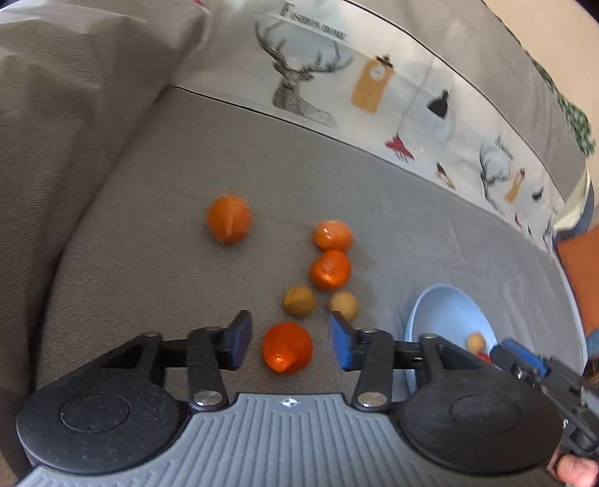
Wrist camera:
(1) the spot at pixel (x=84, y=226) further from lens than the spot at pixel (x=388, y=307)
A: No B: Yes
Solution: A: No
(2) Not the pixel distance, the real one: how far is the spot at pixel (x=227, y=461) from the spot at pixel (x=479, y=333)?
A: 15 inches B: 23 inches C: 9 inches D: 6 inches
Solution: A: 15 inches
(3) Out of the spot at pixel (x=265, y=109) and the spot at pixel (x=227, y=461), which one is the farther away?
A: the spot at pixel (x=227, y=461) B: the spot at pixel (x=265, y=109)
Solution: B: the spot at pixel (x=265, y=109)
(4) What is the direct line distance between the spot at pixel (x=388, y=307) and the spot at pixel (x=265, y=109)?
A: 13 inches B: 9 inches
Solution: A: 13 inches
(5) At what distance from the camera does the spot at pixel (x=215, y=166) appear?
A: 42 inches B: 6 inches C: 11 inches D: 22 inches
Solution: C: 11 inches
